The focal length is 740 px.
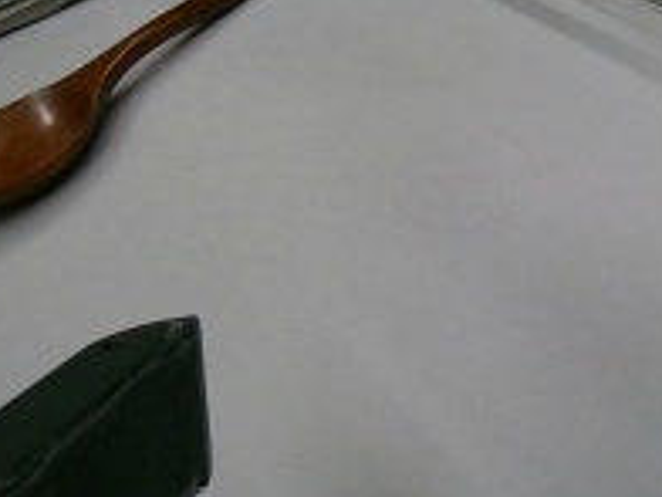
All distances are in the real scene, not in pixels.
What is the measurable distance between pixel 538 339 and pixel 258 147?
10.9cm

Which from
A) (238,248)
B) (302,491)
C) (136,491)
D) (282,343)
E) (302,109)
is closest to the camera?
(136,491)

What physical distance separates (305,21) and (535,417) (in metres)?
0.18

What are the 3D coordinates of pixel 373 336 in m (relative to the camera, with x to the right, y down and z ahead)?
(0.010, 0.020, 0.165)

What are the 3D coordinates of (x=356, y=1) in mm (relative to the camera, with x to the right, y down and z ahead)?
(10, -88, 269)

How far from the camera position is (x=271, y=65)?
25.3 centimetres

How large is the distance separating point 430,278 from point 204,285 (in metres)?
0.06

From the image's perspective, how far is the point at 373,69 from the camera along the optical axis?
0.781 feet

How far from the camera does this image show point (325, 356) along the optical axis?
165 mm

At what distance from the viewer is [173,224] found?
0.21m

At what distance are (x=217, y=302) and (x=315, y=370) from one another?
0.116 ft

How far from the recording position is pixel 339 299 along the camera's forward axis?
176 millimetres

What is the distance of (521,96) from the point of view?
20.9 cm

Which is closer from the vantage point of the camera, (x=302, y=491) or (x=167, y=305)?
(x=302, y=491)

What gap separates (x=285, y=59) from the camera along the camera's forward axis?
0.836 feet

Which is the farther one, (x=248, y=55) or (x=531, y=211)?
(x=248, y=55)

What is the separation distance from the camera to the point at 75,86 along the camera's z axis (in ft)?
0.81

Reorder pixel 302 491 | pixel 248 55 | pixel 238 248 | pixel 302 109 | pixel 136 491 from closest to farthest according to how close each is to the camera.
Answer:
pixel 136 491 < pixel 302 491 < pixel 238 248 < pixel 302 109 < pixel 248 55

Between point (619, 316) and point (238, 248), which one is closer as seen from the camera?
point (619, 316)

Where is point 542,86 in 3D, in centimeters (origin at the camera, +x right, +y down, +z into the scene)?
(6.2, -4.8, 21.0)

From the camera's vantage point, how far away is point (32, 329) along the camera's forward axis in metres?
0.20

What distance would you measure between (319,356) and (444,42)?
12.2cm

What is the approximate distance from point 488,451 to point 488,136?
95 millimetres
